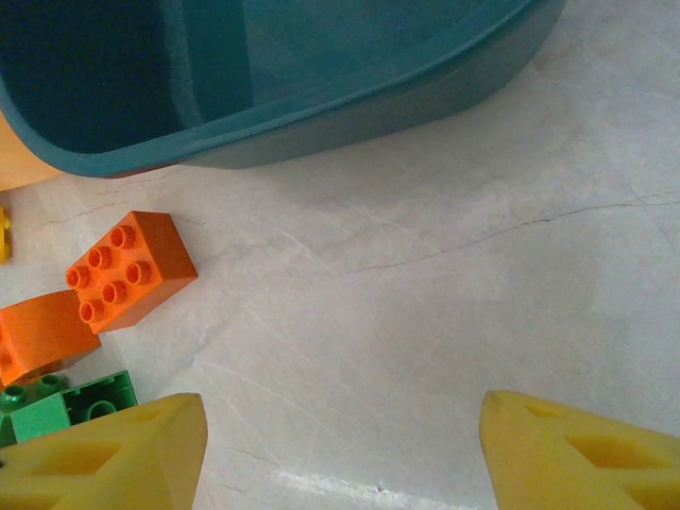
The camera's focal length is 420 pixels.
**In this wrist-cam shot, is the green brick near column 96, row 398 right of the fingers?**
no

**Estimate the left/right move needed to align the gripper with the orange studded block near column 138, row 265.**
Should be 3.0 inches left.

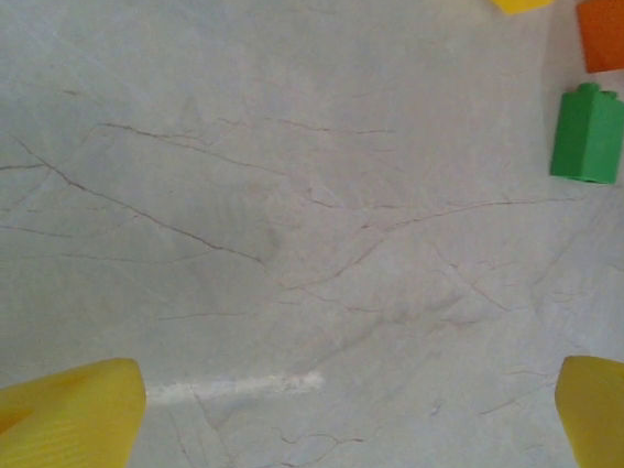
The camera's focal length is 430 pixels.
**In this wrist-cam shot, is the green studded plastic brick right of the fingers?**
yes

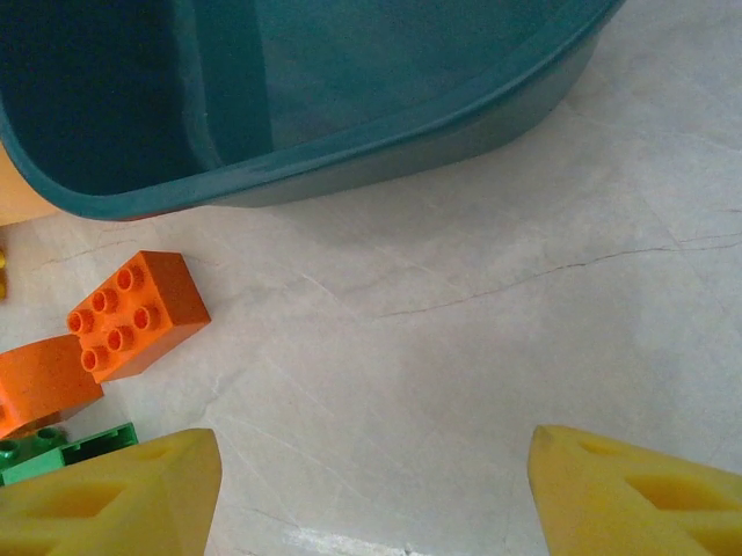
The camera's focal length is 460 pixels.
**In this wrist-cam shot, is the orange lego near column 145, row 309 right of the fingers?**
no

